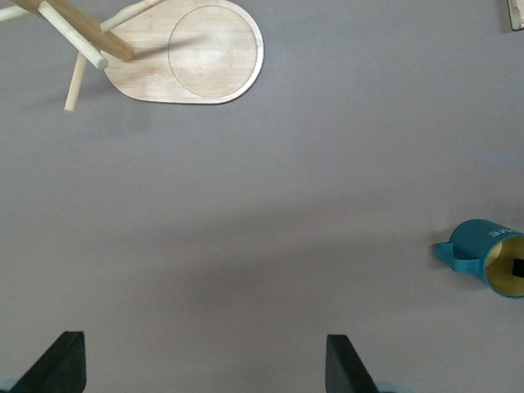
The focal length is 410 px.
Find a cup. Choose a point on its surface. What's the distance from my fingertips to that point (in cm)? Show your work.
Where the fingertips would meet: at (207, 341), depth ~ 16.4 cm
Cup: at (481, 250), depth ~ 49.8 cm
Ahead = object depth - fingertip depth = 49.8 - 16.4 = 33.4 cm
Right of the fingertips ~ 31.5 cm
Down from the fingertips ~ 1.6 cm
Distance = sqrt(ahead**2 + right**2 + down**2) = sqrt(33.4**2 + 31.5**2 + 1.6**2) = 45.9 cm
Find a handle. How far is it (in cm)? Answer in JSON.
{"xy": [465, 266], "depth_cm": 49.8}
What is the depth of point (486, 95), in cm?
54.5
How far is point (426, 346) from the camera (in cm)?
59.5
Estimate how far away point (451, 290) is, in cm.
58.3
